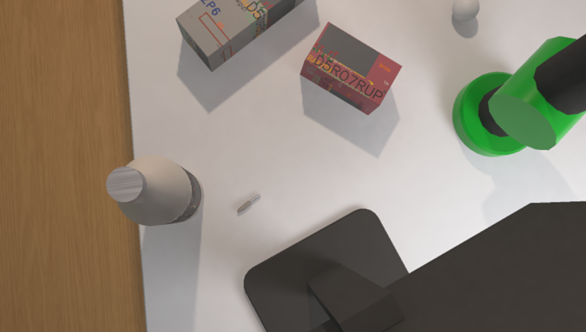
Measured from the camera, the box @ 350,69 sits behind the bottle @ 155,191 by 20.7 centimetres.
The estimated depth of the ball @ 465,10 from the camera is 74.3 centimetres.
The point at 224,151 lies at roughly 73.0 centimetres from the camera.
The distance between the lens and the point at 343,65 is 68.5 centimetres.
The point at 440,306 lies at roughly 43.5 centimetres from the camera.
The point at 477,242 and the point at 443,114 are 26.1 centimetres apart.
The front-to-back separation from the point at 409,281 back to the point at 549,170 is 21.5 centimetres.
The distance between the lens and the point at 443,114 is 76.3 centimetres.
